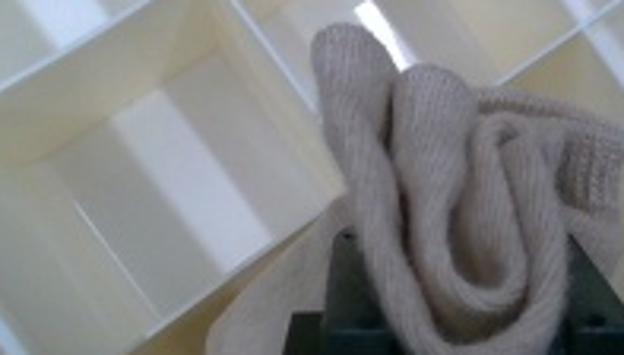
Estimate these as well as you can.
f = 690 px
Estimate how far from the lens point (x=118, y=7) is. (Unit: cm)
19.9
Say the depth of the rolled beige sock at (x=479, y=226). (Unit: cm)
7.9
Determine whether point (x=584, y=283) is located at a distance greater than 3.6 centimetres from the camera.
yep
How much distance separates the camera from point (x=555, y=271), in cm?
7.4
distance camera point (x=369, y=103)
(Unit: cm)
8.3
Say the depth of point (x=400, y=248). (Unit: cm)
7.7
